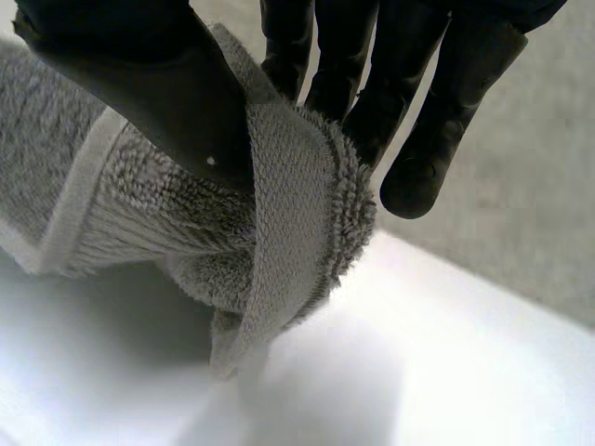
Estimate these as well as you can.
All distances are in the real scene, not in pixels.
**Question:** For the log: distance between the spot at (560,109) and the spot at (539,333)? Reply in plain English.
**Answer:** Around 303 mm.

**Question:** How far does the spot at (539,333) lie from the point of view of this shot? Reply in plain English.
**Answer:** 482 mm or so.

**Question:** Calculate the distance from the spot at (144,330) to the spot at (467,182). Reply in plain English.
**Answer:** Just about 485 mm.

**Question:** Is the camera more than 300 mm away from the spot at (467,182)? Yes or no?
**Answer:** Yes

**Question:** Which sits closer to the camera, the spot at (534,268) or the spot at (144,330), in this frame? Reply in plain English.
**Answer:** The spot at (144,330), by the look of it.

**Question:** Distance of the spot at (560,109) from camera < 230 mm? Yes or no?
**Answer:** No

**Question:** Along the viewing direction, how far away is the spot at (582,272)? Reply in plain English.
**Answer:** 518 mm, roughly.

